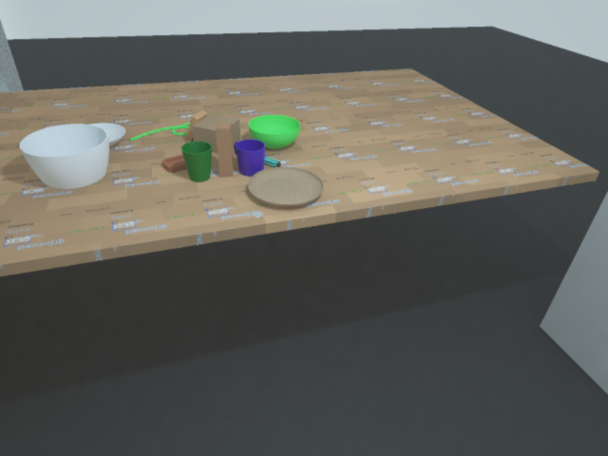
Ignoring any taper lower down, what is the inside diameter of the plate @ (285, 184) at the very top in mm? 173
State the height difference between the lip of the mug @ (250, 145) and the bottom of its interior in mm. 63
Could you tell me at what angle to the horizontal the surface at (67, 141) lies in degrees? 78
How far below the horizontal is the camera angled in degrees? 35
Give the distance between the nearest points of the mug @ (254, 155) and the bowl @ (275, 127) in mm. 63
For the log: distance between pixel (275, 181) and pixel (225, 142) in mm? 149
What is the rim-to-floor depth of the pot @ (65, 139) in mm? 88
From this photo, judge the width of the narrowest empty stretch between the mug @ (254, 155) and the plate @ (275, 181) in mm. 12
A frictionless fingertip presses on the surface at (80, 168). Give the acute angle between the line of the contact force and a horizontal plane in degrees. 12
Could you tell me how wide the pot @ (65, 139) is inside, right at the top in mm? 177
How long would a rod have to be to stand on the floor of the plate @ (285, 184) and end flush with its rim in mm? 17
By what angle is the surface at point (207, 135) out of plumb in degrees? 0
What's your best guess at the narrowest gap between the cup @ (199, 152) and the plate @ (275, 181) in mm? 102
